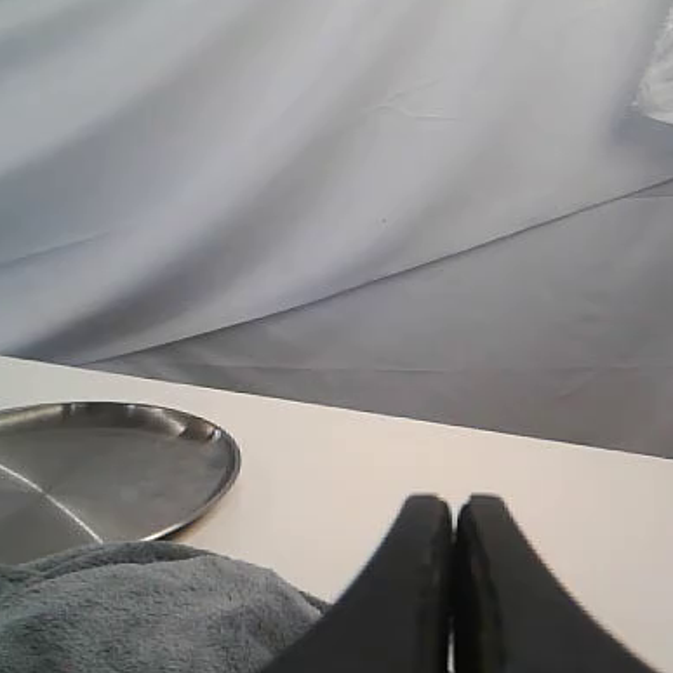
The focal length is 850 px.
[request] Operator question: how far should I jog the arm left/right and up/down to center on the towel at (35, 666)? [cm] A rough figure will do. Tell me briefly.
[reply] Just 14 centimetres to the left and 13 centimetres down.
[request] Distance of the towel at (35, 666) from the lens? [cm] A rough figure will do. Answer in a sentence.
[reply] The depth is 29 centimetres.
